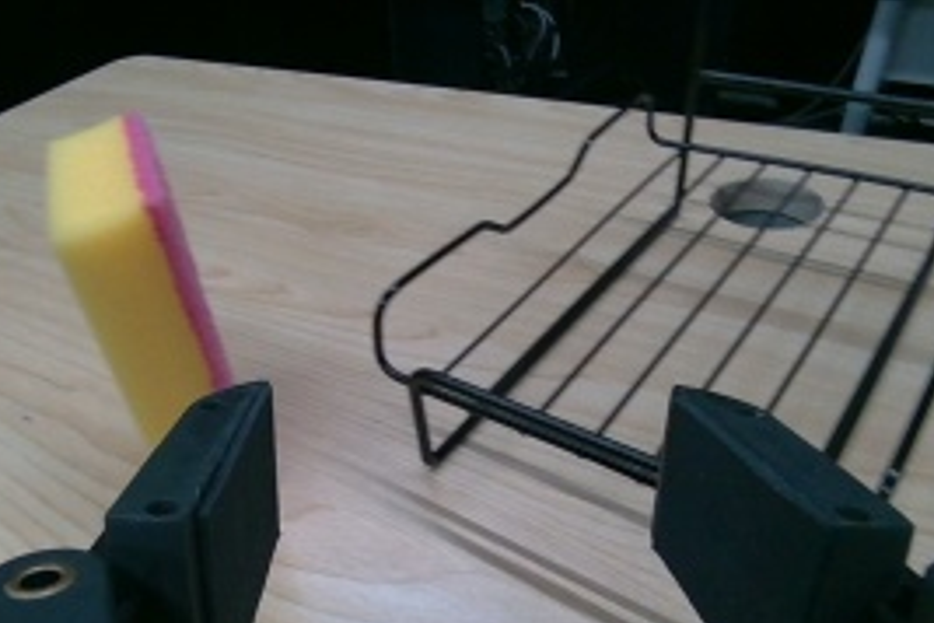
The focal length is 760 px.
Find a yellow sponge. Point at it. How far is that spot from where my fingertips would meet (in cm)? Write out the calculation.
Where the fingertips would meet: at (464, 475), depth ≈ 11.2 cm
Yellow sponge: at (120, 243), depth ≈ 18.3 cm
Forward = object depth - fingertip depth = 18.3 - 11.2 = 7.1 cm
Right of the fingertips ≈ -7.7 cm
Down from the fingertips ≈ -5.1 cm
Straight-line distance = sqrt(forward^2 + right^2 + down^2) = sqrt(7.1^2 + (-7.7)^2 + (-5.1)^2) = 11.6 cm
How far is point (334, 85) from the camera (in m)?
0.536
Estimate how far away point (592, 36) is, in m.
1.734
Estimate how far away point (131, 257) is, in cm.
18.6
